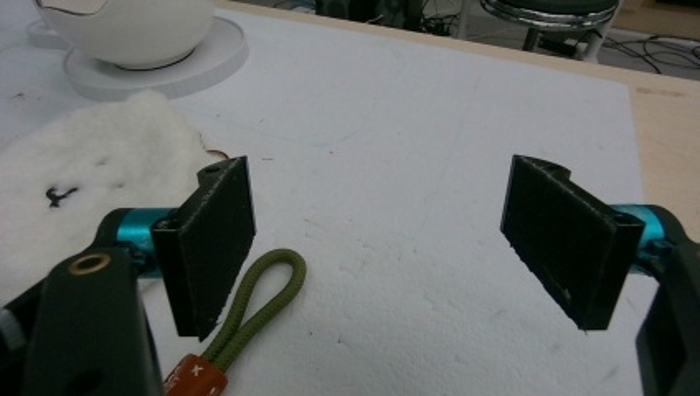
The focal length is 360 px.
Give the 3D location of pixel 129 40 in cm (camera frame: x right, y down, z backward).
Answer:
(-17.2, -12.3, -27.9)

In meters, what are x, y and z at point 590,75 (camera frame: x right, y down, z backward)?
(0.228, -0.116, -0.337)

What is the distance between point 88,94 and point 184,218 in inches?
12.46

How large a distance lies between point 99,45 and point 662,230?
35.6 cm

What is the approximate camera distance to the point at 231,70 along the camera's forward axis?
1.110 ft

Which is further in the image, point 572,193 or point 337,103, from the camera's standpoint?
point 337,103

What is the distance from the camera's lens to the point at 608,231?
0.235 feet

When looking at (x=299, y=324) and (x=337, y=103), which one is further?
(x=337, y=103)

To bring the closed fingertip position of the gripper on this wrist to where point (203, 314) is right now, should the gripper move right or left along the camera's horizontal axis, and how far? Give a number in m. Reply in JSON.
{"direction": "left", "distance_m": 0.041}

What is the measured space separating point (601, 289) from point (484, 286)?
0.112 metres

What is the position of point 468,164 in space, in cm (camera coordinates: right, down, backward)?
(8.2, -2.3, -24.7)

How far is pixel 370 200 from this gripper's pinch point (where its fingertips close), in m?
0.112

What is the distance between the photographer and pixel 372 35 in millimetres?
398

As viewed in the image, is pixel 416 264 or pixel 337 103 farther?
pixel 337 103

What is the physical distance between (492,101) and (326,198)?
17.6 centimetres

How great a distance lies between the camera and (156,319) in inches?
6.78

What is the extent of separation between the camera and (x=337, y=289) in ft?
0.598

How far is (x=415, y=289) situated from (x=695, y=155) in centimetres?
23.9

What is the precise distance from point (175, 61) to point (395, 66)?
204 mm

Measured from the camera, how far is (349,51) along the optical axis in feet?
1.215

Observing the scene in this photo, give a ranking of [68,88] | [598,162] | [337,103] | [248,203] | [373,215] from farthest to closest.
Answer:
1. [68,88]
2. [337,103]
3. [598,162]
4. [373,215]
5. [248,203]

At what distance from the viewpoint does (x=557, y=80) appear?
32.7 cm

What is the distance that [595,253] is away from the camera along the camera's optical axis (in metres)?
0.075

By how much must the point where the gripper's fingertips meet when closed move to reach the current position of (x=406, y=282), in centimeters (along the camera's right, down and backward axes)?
(2.1, 3.7, -7.2)

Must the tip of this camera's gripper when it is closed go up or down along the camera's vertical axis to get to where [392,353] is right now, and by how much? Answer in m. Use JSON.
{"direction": "down", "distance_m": 0.063}

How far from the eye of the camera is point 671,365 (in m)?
0.062

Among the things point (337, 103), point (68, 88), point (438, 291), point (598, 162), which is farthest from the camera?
point (68, 88)
